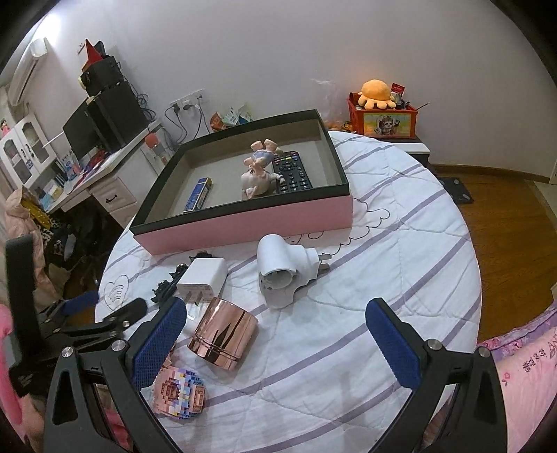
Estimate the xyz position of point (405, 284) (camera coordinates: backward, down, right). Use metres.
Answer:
(-0.171, 0.042, 0.122)

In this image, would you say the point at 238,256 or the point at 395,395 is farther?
the point at 238,256

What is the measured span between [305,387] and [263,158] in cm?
25.4

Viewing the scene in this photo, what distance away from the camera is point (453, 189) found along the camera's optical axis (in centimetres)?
105.4

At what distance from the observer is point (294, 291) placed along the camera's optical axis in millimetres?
189

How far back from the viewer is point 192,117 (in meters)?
1.097

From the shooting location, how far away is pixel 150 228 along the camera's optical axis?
9.63 inches

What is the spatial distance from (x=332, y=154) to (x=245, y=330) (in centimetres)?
22.7

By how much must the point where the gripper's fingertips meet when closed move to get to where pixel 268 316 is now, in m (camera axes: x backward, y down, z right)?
(-0.062, 0.036, -0.006)

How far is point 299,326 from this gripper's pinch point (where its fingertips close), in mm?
66

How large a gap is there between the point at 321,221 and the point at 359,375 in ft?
0.511

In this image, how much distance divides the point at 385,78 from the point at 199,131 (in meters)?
1.145

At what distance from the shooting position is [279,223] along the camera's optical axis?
23.0cm

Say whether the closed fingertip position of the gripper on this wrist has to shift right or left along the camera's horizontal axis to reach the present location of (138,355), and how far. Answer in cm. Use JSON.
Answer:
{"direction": "left", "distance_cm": 5.3}

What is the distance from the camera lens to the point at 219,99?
3.323ft

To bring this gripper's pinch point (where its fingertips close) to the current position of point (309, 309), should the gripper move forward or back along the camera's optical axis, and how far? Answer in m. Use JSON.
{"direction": "forward", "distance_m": 0.056}

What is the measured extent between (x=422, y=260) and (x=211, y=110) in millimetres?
1295

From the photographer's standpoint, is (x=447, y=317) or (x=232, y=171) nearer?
(x=447, y=317)

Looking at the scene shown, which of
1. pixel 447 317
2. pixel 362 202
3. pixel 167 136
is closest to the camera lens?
pixel 447 317

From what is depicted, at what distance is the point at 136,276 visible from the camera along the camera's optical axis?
26.6 cm

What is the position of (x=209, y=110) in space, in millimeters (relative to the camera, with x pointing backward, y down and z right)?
(-1070, -763, -385)

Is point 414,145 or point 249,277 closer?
point 249,277

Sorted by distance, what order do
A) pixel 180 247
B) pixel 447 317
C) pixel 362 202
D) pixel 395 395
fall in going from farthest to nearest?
pixel 180 247, pixel 362 202, pixel 447 317, pixel 395 395

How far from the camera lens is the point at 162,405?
0.424 feet

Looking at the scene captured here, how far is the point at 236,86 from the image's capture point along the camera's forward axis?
0.951 metres

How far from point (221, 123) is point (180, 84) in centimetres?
38.0

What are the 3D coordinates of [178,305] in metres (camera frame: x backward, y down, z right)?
(-0.100, 0.034, -0.050)
